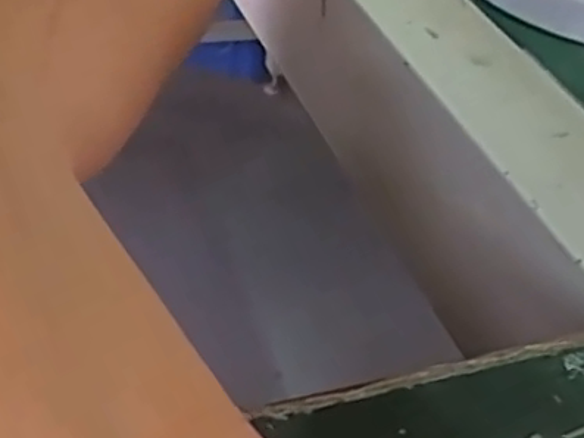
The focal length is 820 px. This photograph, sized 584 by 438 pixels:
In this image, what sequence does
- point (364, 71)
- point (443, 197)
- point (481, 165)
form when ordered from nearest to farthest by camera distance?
point (481, 165), point (443, 197), point (364, 71)

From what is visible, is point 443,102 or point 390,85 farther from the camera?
point 390,85

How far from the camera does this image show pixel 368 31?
26.3cm

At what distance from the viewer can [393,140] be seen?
0.262m

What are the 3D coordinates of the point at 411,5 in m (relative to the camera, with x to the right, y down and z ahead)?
(0.039, -0.069, 0.269)

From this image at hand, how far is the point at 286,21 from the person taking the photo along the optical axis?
1.041 feet

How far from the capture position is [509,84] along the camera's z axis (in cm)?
24.4

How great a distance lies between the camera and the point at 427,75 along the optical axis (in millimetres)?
237

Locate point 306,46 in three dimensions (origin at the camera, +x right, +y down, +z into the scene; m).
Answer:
(0.005, -0.064, 0.303)

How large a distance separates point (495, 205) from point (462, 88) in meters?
0.039

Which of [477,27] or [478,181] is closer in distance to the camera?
[478,181]

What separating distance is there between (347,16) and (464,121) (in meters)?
0.071

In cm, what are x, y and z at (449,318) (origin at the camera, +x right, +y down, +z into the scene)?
(4.8, 3.0, 25.8)

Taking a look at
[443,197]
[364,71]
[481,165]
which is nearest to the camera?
[481,165]

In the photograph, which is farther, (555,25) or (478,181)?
(555,25)

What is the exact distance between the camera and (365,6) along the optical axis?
0.871ft

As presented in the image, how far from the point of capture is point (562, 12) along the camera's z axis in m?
0.278

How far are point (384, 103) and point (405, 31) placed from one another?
2.3 cm

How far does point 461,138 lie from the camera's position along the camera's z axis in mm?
225

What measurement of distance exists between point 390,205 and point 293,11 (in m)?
0.089

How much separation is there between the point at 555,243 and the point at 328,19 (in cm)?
12.7

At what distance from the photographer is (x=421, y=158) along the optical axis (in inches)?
9.75

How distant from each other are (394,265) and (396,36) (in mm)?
75
